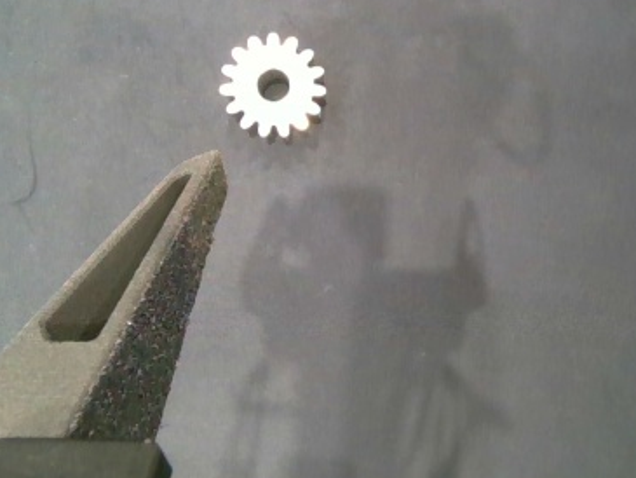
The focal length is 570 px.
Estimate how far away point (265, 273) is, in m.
0.305
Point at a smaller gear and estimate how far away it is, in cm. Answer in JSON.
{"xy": [272, 88], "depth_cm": 28.7}
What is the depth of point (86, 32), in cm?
29.0
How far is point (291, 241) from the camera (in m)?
0.306
